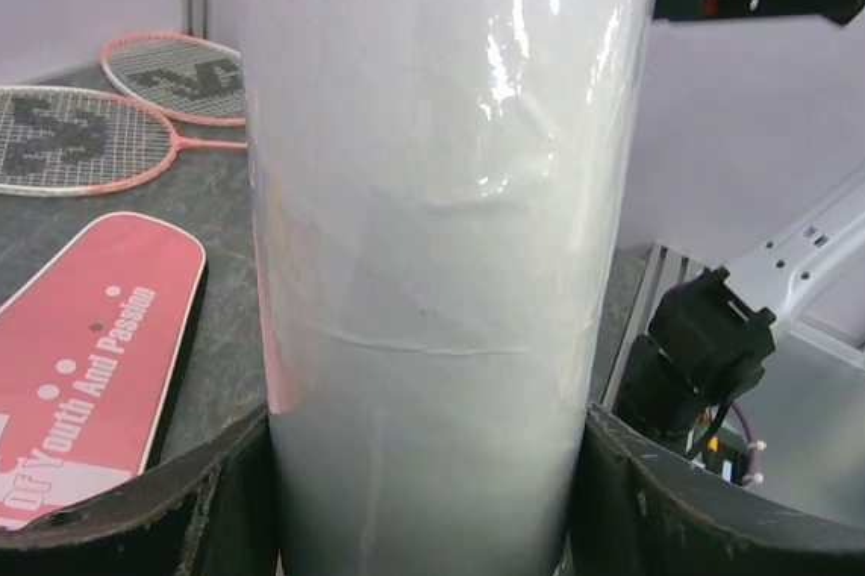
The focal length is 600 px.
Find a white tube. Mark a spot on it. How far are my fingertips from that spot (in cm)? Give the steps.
Where the fingertips would meet: at (429, 407), depth ~ 14.9 cm
White tube: at (443, 111), depth ~ 7.5 cm
Ahead = object depth - fingertip depth = 7.5 - 14.9 = -7.4 cm
Right of the fingertips ~ 0.3 cm
Down from the fingertips ~ -4.7 cm
Total distance = sqrt(ahead**2 + right**2 + down**2) = sqrt((-7.4)**2 + 0.3**2 + (-4.7)**2) = 8.8 cm
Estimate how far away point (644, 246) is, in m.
0.80
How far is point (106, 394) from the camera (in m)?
0.40
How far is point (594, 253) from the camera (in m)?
0.09
